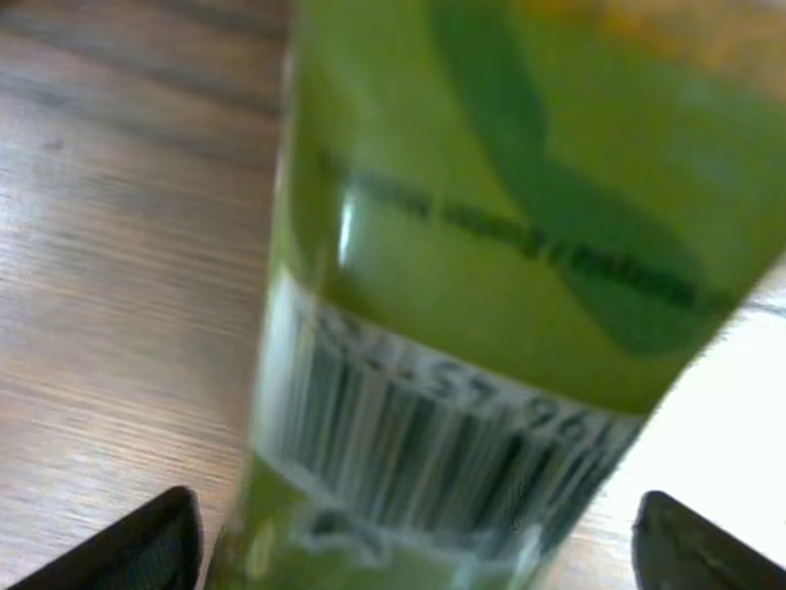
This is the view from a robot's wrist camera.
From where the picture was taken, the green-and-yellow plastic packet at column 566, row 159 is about 3 in away.
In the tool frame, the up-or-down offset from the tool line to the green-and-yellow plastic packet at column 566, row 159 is 2 in up.
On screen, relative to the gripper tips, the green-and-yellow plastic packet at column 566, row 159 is higher.
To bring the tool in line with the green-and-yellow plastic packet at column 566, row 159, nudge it right.
